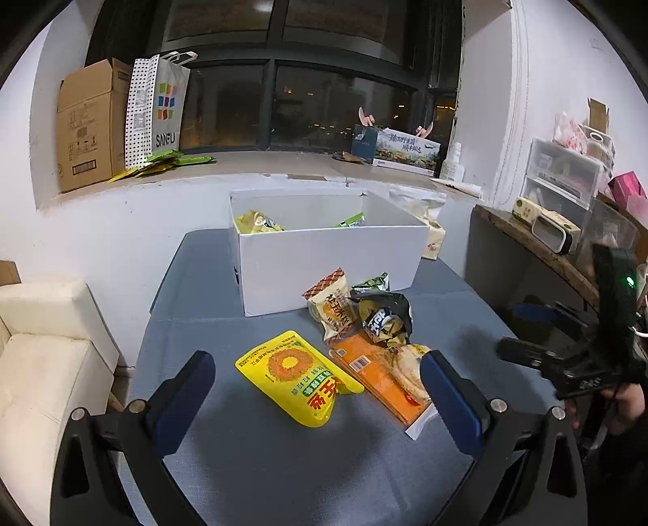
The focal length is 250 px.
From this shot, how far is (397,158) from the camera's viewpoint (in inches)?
32.73

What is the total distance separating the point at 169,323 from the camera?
0.928ft

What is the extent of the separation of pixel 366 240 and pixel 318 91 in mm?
908

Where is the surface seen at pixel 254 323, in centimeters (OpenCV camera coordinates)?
(-8.3, 5.6, 30.7)

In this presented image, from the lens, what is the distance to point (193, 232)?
1.668 ft

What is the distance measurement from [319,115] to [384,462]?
44.52 inches

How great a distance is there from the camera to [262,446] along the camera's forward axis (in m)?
0.181

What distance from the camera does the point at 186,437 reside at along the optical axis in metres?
0.171

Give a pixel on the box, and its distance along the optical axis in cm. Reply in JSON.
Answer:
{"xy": [324, 259], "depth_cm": 30.8}

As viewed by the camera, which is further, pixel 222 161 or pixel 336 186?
pixel 222 161

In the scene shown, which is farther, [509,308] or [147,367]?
[509,308]

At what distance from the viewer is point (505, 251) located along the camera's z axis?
84.2 centimetres

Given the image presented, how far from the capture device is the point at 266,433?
19.2 centimetres

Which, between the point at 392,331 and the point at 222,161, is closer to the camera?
the point at 392,331

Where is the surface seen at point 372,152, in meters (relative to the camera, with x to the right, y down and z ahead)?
(0.196, -0.468, 0.818)

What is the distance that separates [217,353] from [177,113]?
953 mm

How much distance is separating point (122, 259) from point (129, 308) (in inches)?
6.66

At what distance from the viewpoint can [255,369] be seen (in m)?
0.243
